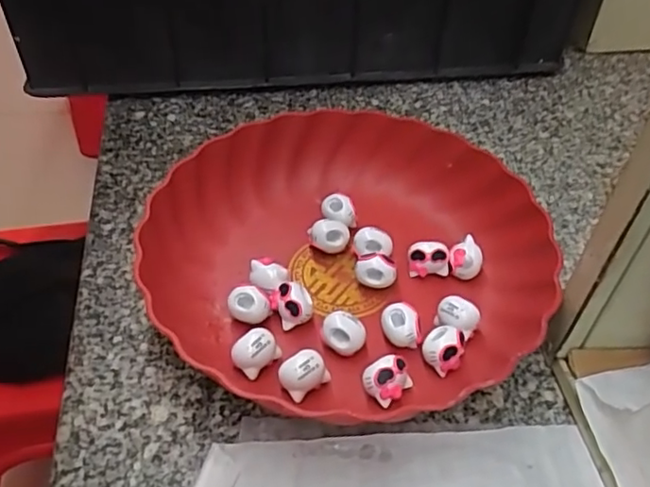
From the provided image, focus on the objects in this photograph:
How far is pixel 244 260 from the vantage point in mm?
401

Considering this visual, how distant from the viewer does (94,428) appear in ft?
1.03

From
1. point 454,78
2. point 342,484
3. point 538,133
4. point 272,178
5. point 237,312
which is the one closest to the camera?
point 342,484

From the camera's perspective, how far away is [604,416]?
1.005 ft

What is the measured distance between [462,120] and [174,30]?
272 mm

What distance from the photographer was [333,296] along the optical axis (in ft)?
1.24

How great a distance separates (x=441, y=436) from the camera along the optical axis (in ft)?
1.02

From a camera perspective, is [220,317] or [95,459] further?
[220,317]

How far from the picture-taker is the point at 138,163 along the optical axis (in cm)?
47.5

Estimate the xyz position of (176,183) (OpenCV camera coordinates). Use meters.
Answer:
(-0.097, -0.039, 0.390)

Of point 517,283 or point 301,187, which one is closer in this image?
point 517,283

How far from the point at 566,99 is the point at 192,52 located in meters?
0.36

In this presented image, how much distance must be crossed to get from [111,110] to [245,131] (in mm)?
169

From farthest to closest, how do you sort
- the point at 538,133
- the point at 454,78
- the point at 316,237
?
the point at 454,78 > the point at 538,133 > the point at 316,237

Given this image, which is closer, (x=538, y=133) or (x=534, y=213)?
(x=534, y=213)

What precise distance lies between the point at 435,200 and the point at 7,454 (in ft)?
1.71

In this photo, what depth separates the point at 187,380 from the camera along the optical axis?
13.19 inches

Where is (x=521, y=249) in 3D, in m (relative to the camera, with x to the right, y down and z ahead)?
(0.125, 0.004, 0.378)

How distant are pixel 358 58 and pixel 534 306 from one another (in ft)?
1.05

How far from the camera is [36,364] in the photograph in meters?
0.63

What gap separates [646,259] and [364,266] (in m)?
0.16

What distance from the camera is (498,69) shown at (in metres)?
0.58

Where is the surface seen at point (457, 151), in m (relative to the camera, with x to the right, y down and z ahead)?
(0.095, -0.066, 0.427)
